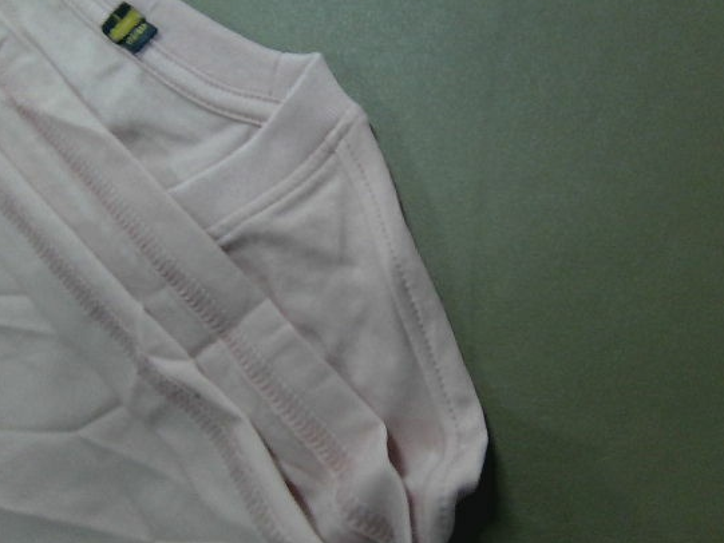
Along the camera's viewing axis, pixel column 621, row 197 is 0.16 m out.
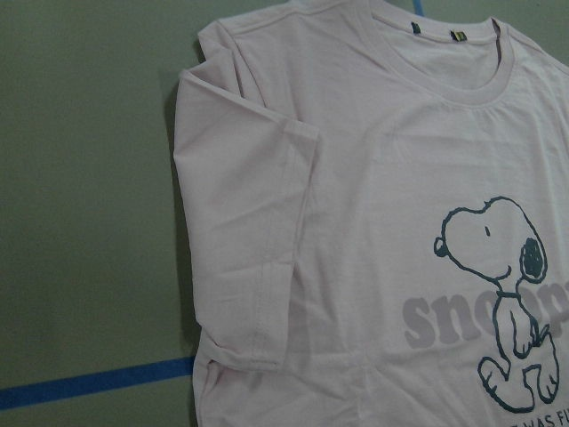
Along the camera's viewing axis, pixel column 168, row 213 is 0.26 m out.
